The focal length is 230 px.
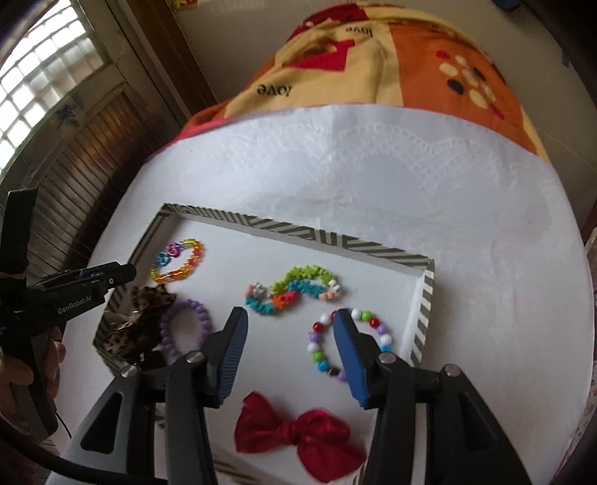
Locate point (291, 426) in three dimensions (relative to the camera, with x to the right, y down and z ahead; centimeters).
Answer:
(0.3, 12.9, 13.6)

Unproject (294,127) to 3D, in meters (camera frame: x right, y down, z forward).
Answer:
(0.008, -0.157, 0.251)

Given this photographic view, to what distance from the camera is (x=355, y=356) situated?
0.263ft

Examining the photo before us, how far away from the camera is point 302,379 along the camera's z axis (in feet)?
0.565

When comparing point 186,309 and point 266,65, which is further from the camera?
point 266,65

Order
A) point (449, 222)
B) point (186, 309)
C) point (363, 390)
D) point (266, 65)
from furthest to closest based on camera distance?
point (266, 65)
point (186, 309)
point (449, 222)
point (363, 390)

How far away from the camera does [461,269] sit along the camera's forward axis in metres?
0.176

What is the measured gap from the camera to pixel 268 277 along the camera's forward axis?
0.741ft

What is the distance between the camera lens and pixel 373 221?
21.2cm

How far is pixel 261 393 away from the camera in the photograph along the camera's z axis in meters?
0.174

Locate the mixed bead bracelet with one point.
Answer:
(317, 335)

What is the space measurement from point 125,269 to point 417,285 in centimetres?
28.2

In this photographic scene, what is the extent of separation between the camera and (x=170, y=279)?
0.256 meters

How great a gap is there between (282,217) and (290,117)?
13.7 cm

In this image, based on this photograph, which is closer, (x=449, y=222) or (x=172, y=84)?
(x=449, y=222)

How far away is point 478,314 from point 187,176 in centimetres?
40.7

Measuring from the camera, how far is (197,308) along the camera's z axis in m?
0.221

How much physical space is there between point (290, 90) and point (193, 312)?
0.324 meters

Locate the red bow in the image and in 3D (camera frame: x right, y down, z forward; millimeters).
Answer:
(298, 437), at (8, 137, 132)
